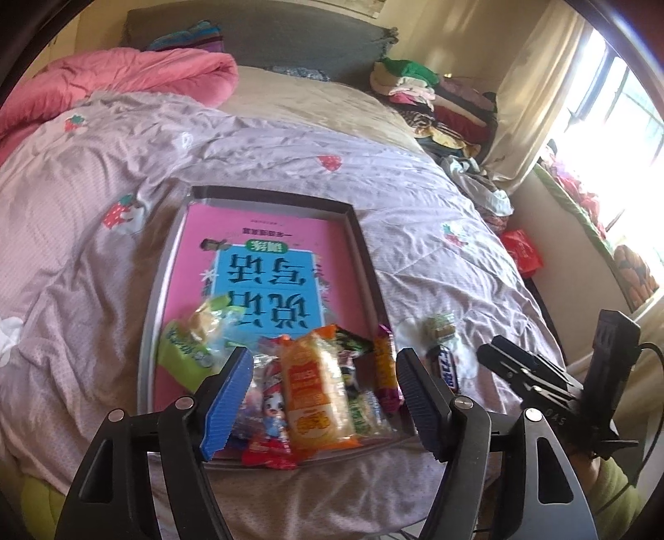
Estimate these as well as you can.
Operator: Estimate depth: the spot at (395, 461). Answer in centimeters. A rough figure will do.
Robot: Roughly 20 cm.
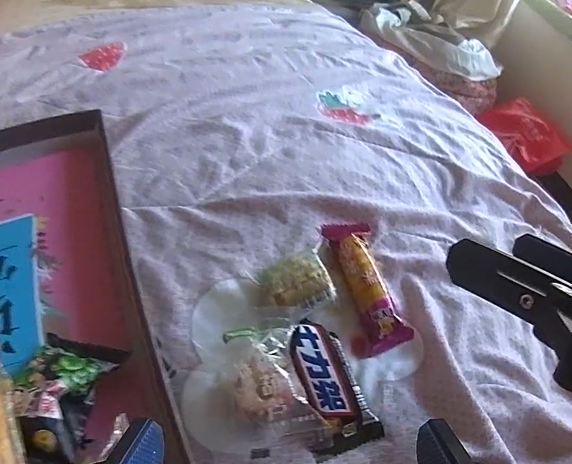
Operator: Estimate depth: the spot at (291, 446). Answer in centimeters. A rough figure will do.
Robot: Roughly 18 cm.
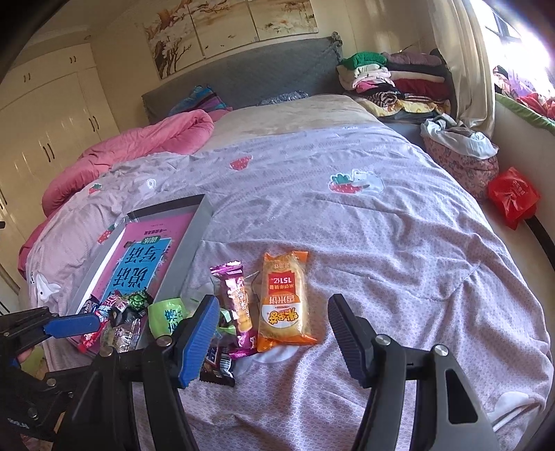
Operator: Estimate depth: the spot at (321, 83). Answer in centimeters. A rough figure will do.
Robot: Roughly 150 cm.
